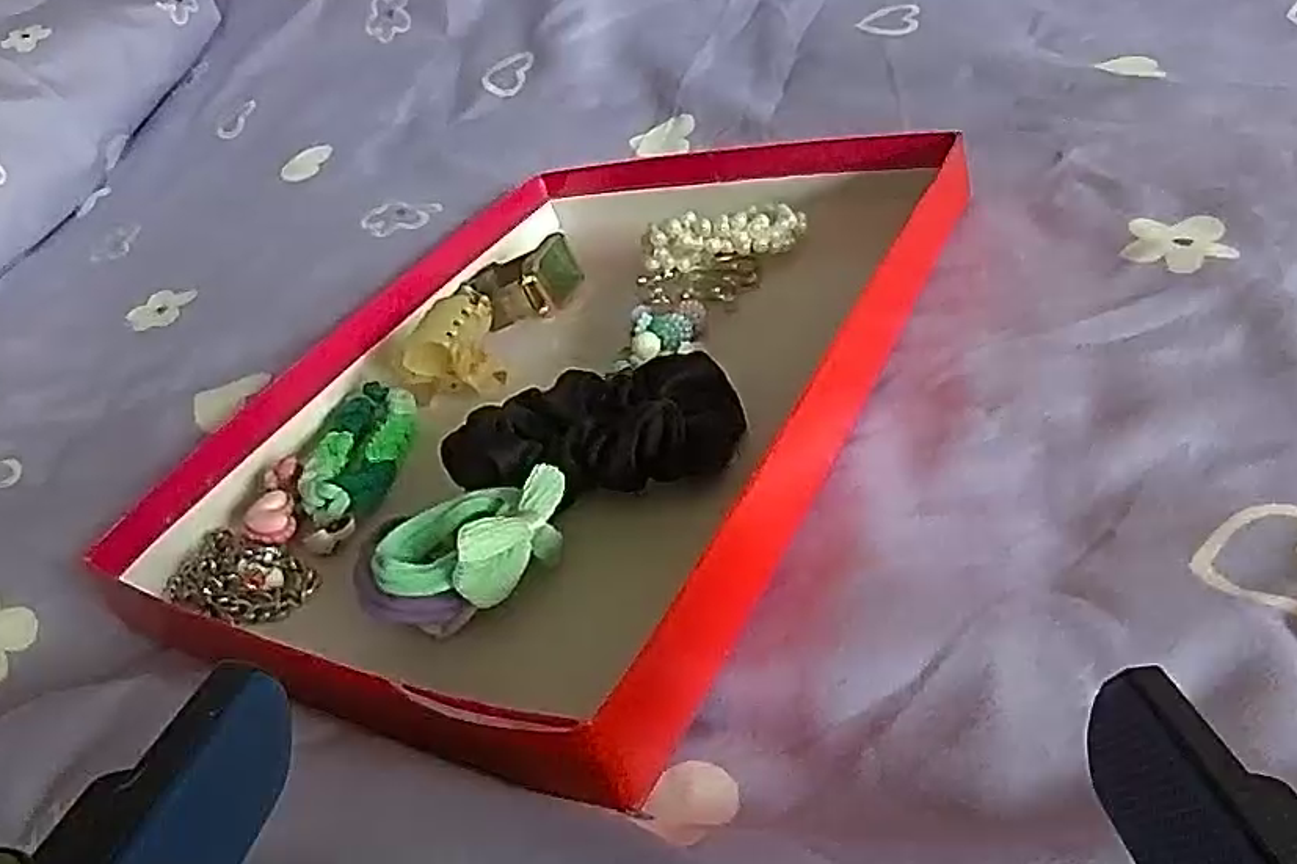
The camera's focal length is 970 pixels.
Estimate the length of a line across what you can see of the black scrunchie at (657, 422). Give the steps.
True size ≈ 8.7 cm
Opposite edges: (441, 458), (743, 408)
Size in pixels = sqrt((743 - 441)^2 + (458 - 408)^2) = 306 px
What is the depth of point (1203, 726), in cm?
8.5
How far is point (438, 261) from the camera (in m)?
0.408
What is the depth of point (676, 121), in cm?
51.3
